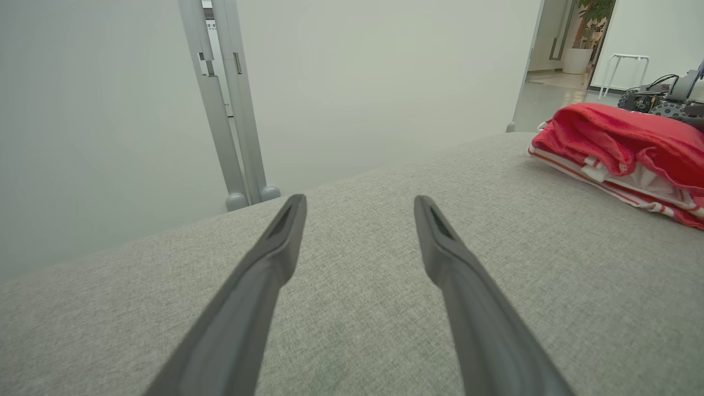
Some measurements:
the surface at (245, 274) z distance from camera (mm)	70
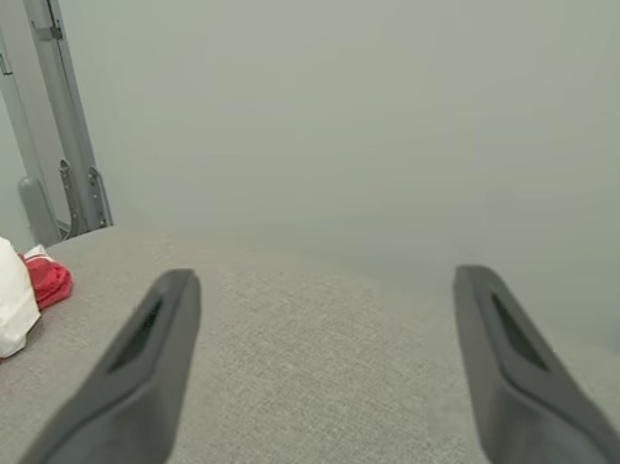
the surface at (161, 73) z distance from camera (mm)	1025
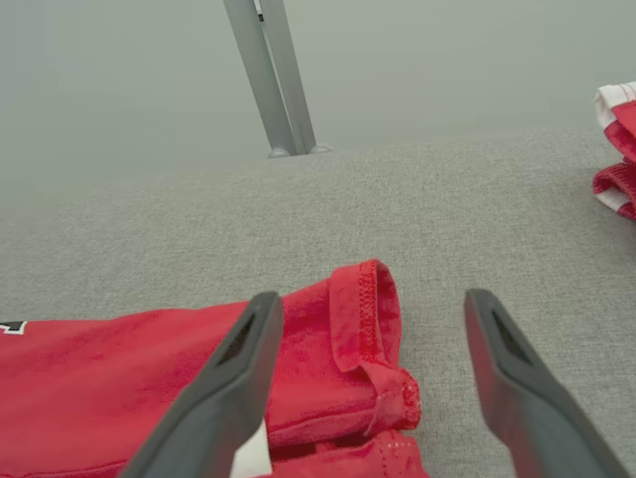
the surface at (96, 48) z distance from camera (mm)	700
